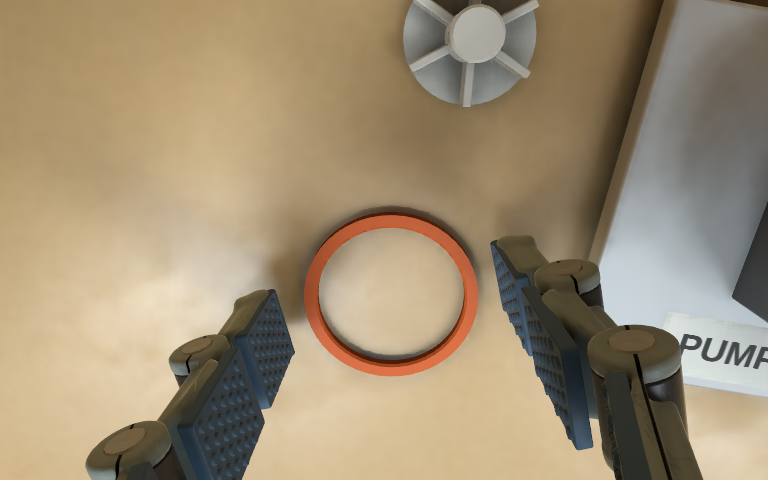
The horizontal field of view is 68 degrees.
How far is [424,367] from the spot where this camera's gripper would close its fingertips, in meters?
0.042

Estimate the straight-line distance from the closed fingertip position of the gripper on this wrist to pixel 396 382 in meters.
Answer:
0.050

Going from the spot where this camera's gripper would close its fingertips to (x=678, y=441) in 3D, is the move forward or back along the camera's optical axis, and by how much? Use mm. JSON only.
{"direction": "back", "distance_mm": 79}

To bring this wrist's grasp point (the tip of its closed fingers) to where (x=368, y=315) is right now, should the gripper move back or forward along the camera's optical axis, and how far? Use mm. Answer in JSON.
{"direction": "forward", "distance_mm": 34}

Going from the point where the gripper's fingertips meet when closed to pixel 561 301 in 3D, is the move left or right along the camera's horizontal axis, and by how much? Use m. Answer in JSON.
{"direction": "right", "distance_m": 0.039}

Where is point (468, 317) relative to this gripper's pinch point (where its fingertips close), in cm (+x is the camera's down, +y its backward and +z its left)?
(0.2, -2.9, -2.8)

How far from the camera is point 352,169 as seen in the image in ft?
0.614

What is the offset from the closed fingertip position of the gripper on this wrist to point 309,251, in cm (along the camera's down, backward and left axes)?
(-2.1, -2.7, 2.7)

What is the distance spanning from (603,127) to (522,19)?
0.043m

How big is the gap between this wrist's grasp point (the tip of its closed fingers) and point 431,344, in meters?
0.042

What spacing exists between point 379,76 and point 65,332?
14.6 cm

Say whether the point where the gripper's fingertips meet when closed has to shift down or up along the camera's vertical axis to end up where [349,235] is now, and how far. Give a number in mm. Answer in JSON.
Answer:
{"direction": "up", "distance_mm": 26}

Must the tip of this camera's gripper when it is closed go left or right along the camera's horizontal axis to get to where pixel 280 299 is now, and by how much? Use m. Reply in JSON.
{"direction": "left", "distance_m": 0.038}

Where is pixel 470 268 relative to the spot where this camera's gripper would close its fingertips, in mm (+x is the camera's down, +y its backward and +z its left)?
(-15, -23, -28)

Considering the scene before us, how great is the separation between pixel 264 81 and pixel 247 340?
0.081m

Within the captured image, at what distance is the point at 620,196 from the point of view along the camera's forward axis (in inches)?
6.93

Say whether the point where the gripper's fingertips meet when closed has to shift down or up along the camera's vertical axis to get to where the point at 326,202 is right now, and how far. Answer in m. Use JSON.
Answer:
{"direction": "up", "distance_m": 0.038}

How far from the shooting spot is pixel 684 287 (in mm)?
184

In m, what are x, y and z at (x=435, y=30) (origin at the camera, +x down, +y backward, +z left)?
(-0.063, -0.171, -0.016)

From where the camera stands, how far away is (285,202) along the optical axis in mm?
191
